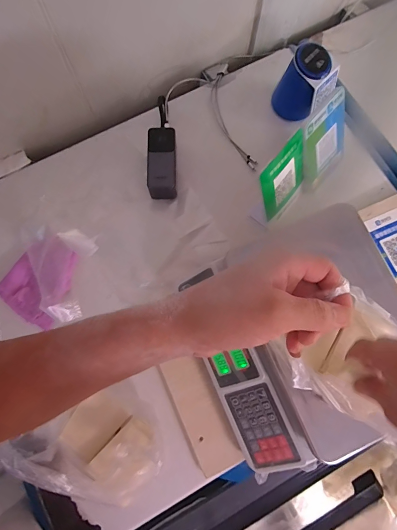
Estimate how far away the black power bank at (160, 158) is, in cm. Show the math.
Edges: (160, 126), (162, 199)
Actual size ~ 14.3 cm
Size in the image = sqrt((162 - 160)**2 + (199 - 126)**2) = 73 px
Focal length ~ 310 px
Distance = focal length * actual size / size in the image = 310 * 14.3 / 73 = 60.7 cm
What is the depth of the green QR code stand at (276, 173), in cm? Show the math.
Edges: (301, 129), (262, 225)
Actual size ~ 18.1 cm
Size in the image = sqrt((301 - 262)**2 + (225 - 129)**2) = 104 px
Distance = focal length * actual size / size in the image = 310 * 18.1 / 104 = 54.0 cm
